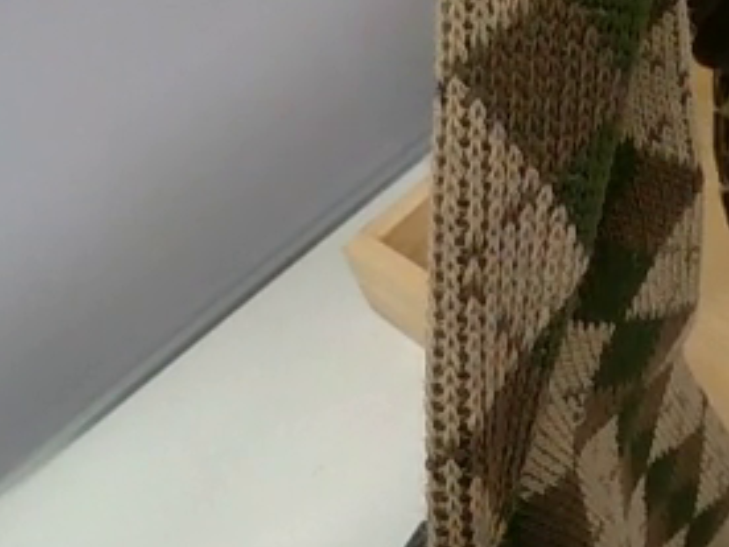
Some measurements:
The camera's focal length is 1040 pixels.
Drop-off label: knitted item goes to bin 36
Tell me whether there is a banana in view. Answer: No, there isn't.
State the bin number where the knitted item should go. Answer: Bin 36
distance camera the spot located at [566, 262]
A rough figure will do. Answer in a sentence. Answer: The estimated depth of the spot located at [566, 262] from the camera is 11 cm.
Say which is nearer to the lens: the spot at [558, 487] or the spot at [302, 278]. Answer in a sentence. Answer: Of the spot at [558, 487] and the spot at [302, 278], the camera is closer to the spot at [558, 487].
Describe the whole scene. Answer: A knitted fabric item with a tan, brown and green diamond pattern hangs close to the camera on the right. Behind it, part of a pale wooden box sits on a white surface. A plain greyish wall or panel fills the upper left.
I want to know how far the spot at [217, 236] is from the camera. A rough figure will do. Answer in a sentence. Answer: From the lens, the spot at [217, 236] is about 70 cm away.
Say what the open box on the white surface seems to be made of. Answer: Light-coloured wood
